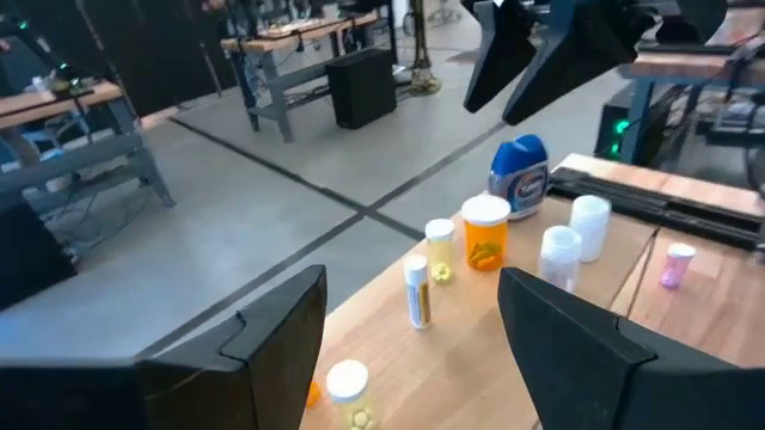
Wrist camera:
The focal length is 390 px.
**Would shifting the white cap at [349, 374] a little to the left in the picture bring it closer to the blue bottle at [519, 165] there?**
No

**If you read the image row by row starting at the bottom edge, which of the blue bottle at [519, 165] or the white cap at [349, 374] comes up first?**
The white cap

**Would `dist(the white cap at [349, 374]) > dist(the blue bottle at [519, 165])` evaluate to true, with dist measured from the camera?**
No

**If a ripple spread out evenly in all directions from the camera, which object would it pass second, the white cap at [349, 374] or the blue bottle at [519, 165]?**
The blue bottle

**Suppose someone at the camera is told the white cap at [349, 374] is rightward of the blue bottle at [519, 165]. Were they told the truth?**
No

